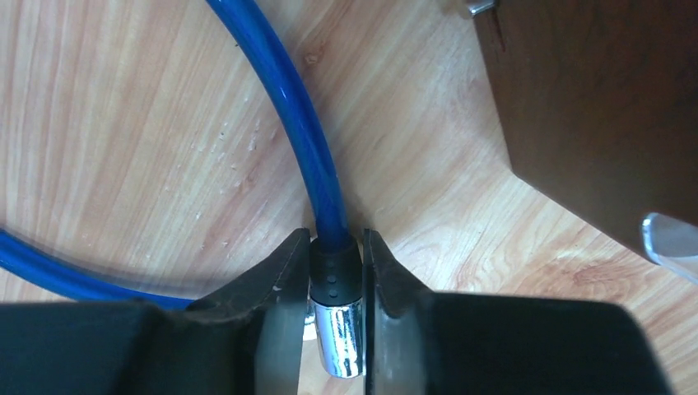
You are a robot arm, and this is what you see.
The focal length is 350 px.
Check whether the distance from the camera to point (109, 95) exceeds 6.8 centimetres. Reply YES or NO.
YES

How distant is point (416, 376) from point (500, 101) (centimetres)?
10.3

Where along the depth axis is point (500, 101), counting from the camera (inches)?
4.6

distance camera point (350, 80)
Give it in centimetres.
12.4

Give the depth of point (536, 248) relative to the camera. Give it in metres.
0.145

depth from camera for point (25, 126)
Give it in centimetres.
14.5

